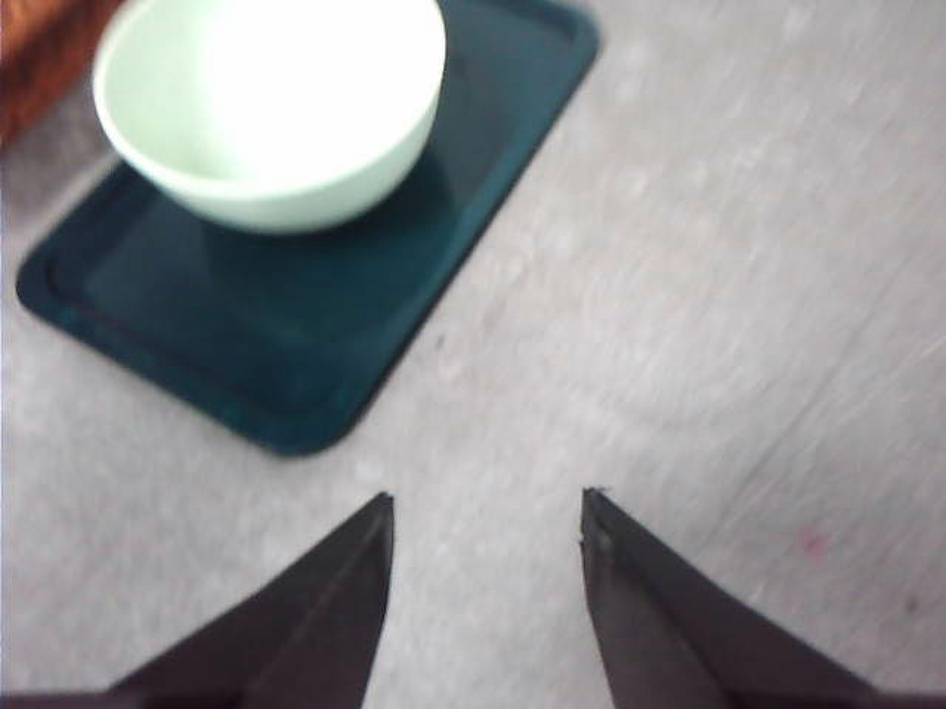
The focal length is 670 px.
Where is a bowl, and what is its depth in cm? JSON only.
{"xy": [274, 104], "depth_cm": 30.9}
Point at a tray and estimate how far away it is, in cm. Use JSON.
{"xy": [297, 327], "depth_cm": 27.5}
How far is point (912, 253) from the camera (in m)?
0.292
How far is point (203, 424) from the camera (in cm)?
26.1
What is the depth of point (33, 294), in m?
0.279
